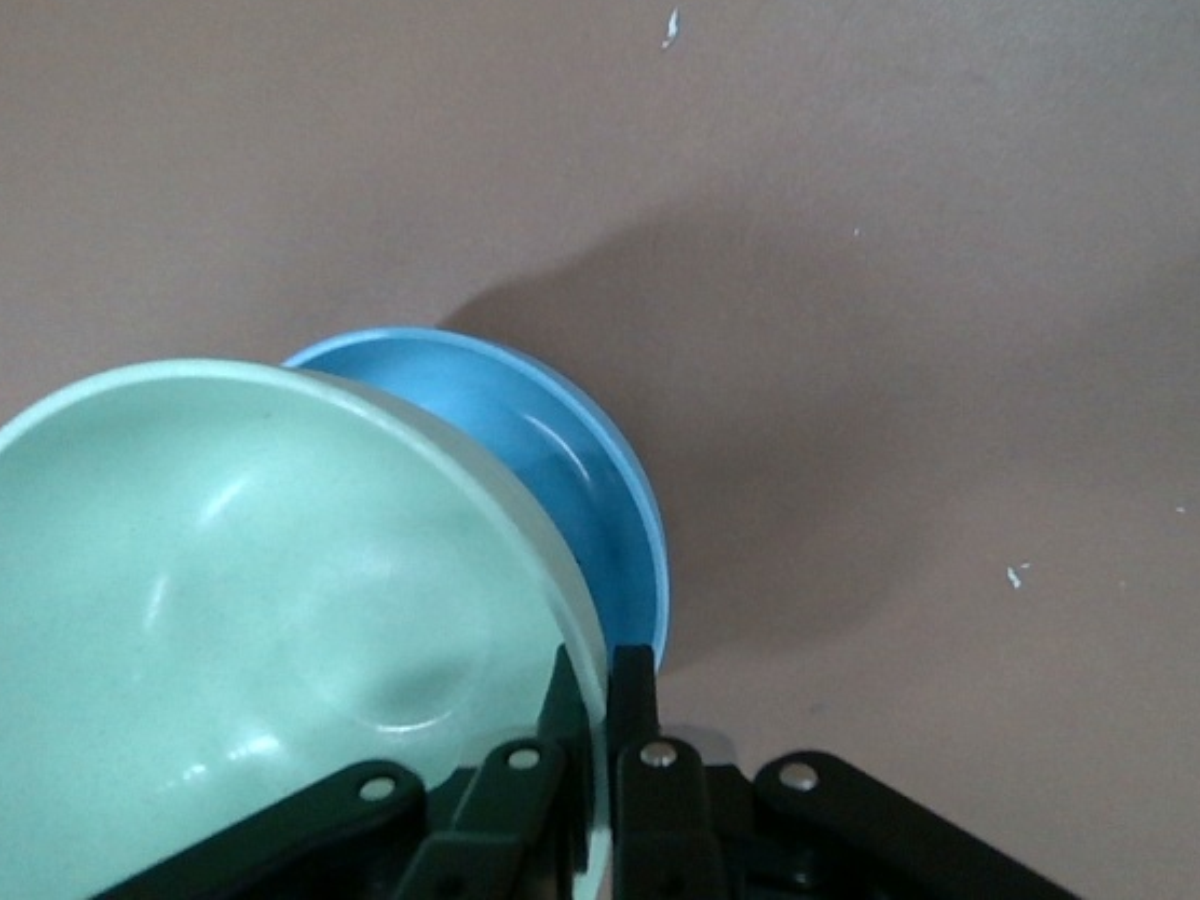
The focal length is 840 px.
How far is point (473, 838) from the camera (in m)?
0.09
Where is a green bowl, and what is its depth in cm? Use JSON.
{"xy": [253, 577], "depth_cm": 19.0}
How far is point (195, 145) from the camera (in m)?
0.26
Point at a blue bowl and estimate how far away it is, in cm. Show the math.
Location: (564, 447)
Edges: (376, 328), (668, 581)
Apparent size = √((668 - 376)² + (581 - 328)²) = 386 px
Physical size ≈ 10.3 cm
Distance from the camera = focal length · physical size / apparent size = 840 · 10.3 / 386 = 22.4 cm
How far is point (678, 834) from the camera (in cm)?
9.3
